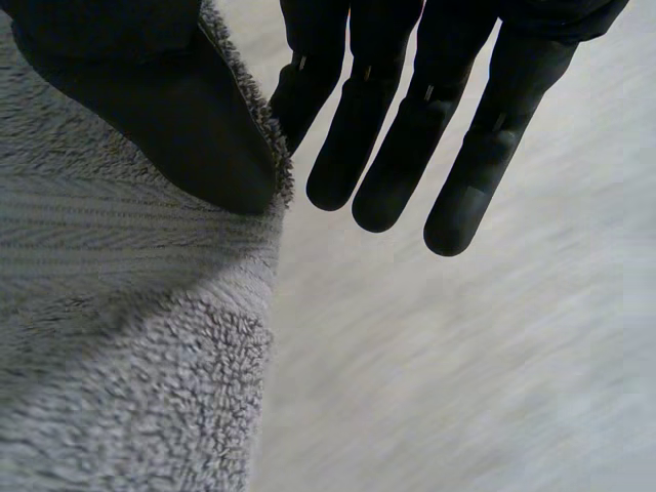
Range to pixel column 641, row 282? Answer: The camera is 65.6 centimetres from pixel column 641, row 282.
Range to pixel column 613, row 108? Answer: The camera is 67.5 centimetres from pixel column 613, row 108.
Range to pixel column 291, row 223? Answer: The camera is 54.4 centimetres from pixel column 291, row 223.
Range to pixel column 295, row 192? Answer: The camera is 55.3 centimetres from pixel column 295, row 192.
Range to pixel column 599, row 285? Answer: The camera is 63.9 centimetres from pixel column 599, row 285.
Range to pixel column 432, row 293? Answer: The camera is 57.8 centimetres from pixel column 432, row 293.
